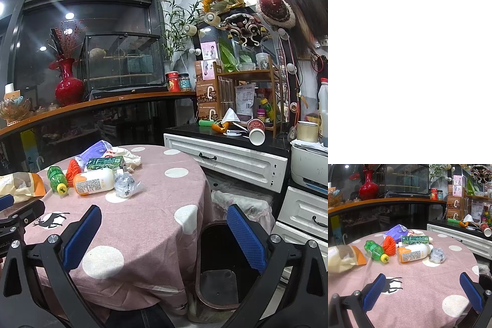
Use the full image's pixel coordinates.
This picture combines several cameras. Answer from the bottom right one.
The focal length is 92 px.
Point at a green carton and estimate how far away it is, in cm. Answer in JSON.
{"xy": [414, 239], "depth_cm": 39.0}
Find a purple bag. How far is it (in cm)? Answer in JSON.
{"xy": [396, 232], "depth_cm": 53.1}
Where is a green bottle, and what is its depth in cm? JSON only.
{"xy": [374, 251], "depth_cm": 32.1}
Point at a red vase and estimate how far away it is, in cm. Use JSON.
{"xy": [369, 187], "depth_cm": 66.2}
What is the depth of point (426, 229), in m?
1.603
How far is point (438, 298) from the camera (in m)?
0.204
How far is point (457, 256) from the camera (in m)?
0.388
